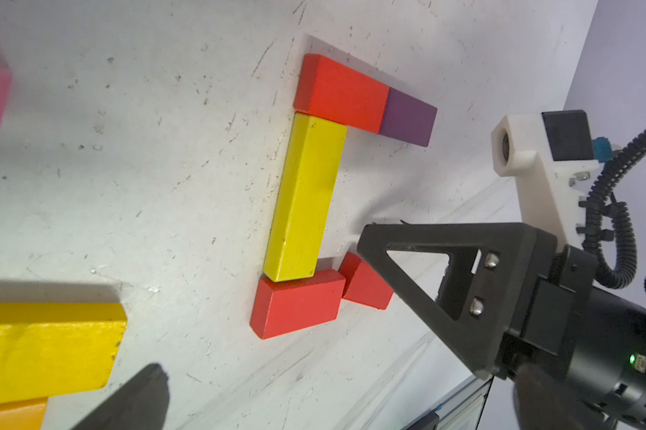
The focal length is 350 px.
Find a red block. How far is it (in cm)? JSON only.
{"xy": [340, 95], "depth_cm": 19.3}
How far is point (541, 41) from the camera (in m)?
0.393
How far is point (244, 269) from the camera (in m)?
0.197
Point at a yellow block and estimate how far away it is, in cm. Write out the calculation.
Pixel: (317, 136)
Edge pixels: (285, 280), (321, 119)
Size in the image = √((321 − 285)² + (280 − 119)²) = 165 px
Actual size ≈ 8.9 cm
Depth = focal length × actual size ÷ size in the image = 350 × 8.9 ÷ 165 = 18.9 cm
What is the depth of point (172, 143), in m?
0.153
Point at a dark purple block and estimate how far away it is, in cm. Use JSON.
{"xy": [410, 115], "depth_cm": 24.2}
